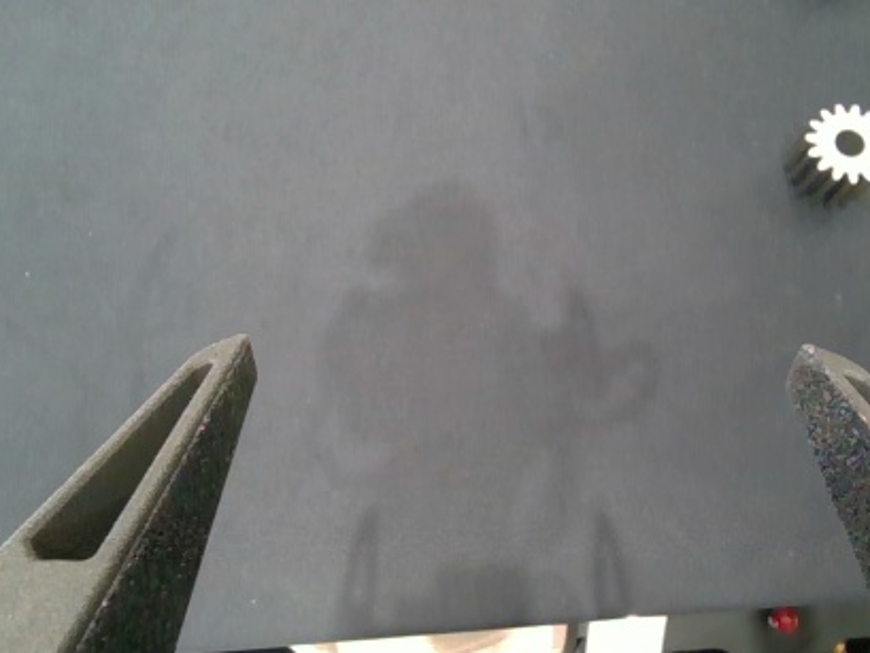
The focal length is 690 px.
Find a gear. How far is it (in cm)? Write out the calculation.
Position in the image: (841, 156)
Opposite edges: (811, 127), (867, 183)
Span in the image = sqrt((867 - 811)^2 + (183 - 127)^2) = 79 px
Actual span: about 3.8 cm
Distance = focal length * actual span / span in the image = 690 * 3.8 / 79 = 33.2 cm
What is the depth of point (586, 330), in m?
0.340
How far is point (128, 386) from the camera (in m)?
0.335
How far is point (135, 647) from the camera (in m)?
0.078
